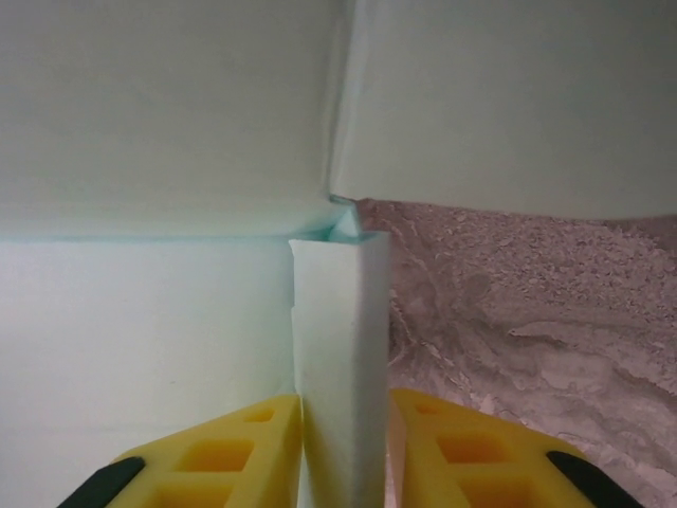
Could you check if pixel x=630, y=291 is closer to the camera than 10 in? yes
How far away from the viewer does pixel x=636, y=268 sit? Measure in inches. Depth: 6.3 in.
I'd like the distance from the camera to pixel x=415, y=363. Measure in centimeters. Depth: 19.1 cm.
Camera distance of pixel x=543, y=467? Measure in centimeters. That's 5.9 cm.
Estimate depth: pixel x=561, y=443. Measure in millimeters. It's 66 mm away.
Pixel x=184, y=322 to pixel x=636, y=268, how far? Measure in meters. The distance is about 0.170 m.
